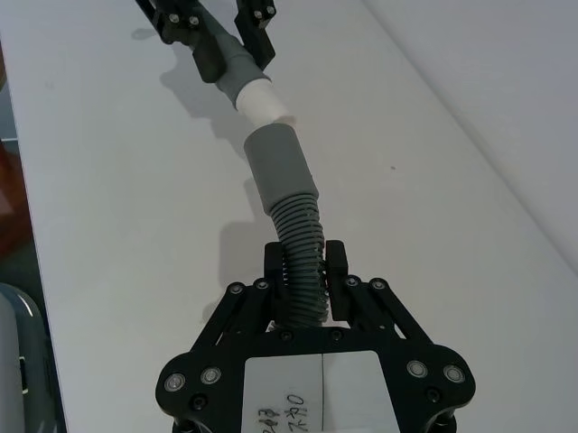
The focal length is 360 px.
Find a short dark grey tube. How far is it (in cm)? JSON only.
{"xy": [274, 152], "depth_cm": 17.8}
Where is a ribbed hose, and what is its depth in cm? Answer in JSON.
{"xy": [295, 214], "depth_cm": 17.1}
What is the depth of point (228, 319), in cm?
13.9
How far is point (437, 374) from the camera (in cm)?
10.3
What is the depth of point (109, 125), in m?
0.300
